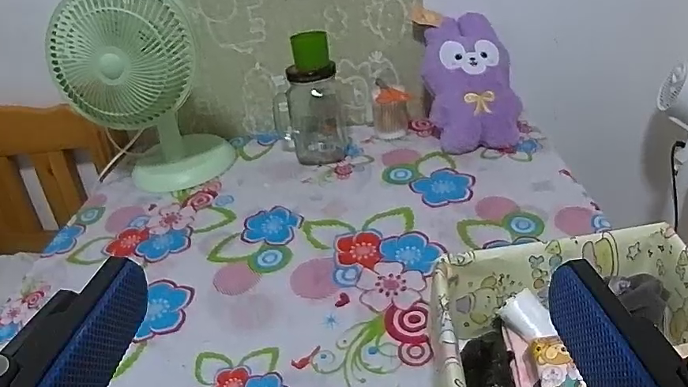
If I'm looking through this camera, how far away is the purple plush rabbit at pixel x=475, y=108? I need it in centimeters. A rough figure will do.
68 centimeters
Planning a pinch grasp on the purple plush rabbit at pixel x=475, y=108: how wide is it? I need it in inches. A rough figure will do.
5 inches
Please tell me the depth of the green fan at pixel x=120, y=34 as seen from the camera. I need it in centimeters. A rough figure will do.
55 centimeters
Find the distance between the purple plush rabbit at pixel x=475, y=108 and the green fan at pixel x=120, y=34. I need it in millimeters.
489 millimeters
